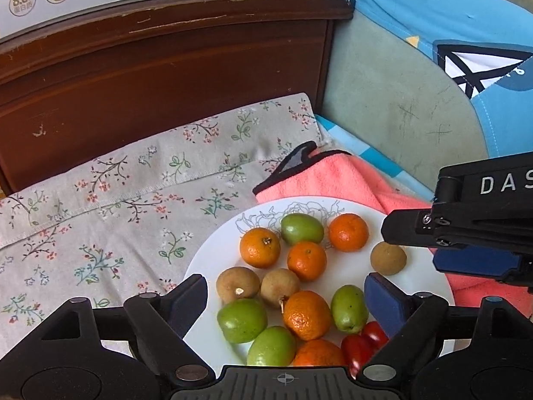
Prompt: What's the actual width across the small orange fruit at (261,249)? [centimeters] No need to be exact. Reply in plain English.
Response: To grasp the small orange fruit at (261,249), the gripper must open about 3 cm.

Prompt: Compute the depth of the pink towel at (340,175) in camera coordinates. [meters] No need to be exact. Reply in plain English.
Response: The z-distance from the camera to the pink towel at (340,175) is 0.30 m.

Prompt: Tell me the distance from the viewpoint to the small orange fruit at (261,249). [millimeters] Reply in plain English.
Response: In camera coordinates, the small orange fruit at (261,249) has a depth of 233 mm.

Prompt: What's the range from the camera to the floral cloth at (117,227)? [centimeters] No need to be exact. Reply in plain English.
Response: The depth of the floral cloth at (117,227) is 27 cm.

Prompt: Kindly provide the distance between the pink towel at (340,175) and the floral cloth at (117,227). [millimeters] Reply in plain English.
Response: Straight-line distance, the pink towel at (340,175) to the floral cloth at (117,227): 218 mm.

